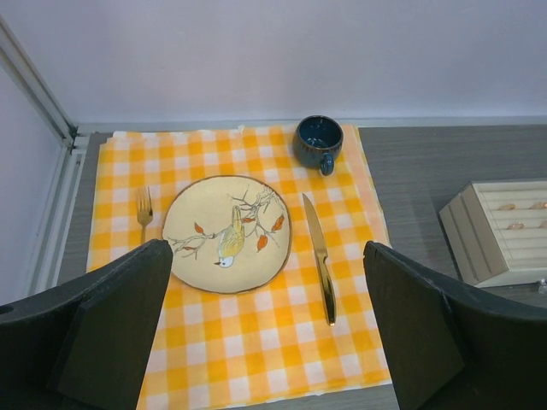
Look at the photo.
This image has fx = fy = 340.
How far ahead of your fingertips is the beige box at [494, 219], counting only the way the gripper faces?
approx. 200 millimetres

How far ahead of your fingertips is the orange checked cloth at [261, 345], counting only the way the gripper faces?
approx. 63 millimetres

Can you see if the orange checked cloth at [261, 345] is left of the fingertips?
yes

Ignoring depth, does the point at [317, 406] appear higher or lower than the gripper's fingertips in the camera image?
lower

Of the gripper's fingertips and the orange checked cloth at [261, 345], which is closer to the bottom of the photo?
the orange checked cloth at [261, 345]

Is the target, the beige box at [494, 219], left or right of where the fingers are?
right

